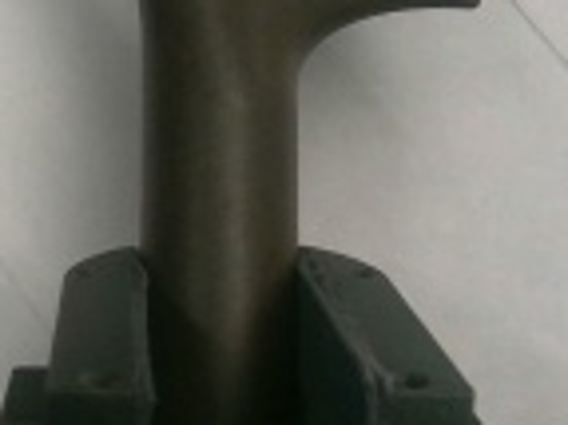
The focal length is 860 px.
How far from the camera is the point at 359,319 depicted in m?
0.083

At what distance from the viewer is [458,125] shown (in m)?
0.144

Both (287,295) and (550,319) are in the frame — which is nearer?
(287,295)

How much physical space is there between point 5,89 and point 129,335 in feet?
0.232

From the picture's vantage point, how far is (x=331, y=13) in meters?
0.096

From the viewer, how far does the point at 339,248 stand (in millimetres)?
136

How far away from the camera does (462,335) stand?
0.136m

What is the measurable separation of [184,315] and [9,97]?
65 mm

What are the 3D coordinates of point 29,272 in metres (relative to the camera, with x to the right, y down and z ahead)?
(-0.038, 0.009, 0.126)

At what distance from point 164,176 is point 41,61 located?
0.057 meters

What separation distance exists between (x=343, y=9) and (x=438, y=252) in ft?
0.173

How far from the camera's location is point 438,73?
146mm

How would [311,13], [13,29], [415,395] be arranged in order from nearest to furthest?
[415,395]
[311,13]
[13,29]

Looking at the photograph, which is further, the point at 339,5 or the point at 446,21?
the point at 446,21

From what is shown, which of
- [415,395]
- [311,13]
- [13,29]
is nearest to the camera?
[415,395]

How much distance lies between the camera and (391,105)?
5.63 inches

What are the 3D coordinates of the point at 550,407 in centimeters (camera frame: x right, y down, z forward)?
(3.9, 2.9, 13.6)

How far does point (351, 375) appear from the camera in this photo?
7.6 cm

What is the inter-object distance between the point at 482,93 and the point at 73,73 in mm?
65

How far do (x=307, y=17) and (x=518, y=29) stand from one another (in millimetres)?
66

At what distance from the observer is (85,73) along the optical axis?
135 millimetres

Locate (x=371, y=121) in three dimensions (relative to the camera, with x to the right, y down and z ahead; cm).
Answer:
(1.3, -1.4, 14.2)
